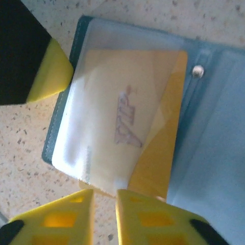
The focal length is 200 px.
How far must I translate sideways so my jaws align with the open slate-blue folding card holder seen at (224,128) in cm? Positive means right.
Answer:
+6.4
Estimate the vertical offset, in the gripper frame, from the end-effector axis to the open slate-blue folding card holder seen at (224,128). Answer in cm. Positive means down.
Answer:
-2.3
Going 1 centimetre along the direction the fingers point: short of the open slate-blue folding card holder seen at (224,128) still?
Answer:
Yep
